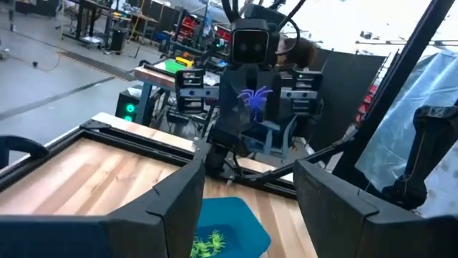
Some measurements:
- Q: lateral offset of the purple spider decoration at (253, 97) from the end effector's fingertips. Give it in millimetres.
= 14 right
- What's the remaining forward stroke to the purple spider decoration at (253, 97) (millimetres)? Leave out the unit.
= 152
